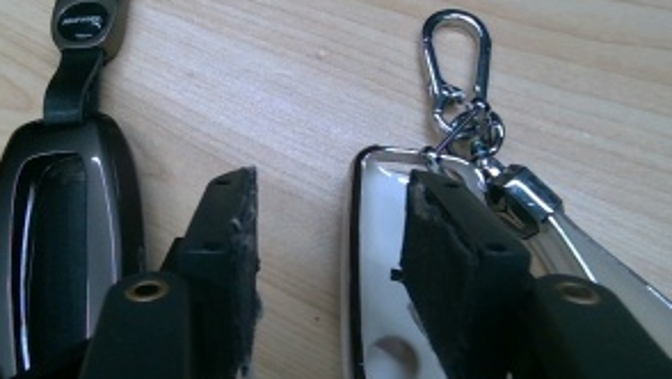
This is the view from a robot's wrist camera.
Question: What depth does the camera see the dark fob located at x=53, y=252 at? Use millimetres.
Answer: 119

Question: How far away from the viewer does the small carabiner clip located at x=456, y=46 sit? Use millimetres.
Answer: 160

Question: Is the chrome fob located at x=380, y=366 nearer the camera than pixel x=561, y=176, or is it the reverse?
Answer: chrome fob located at x=380, y=366

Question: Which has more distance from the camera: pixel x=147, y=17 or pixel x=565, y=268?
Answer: pixel x=147, y=17

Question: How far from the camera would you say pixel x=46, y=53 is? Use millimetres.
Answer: 151

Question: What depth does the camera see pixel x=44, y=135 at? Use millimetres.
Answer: 125

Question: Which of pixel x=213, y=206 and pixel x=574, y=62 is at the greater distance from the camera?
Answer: pixel x=574, y=62

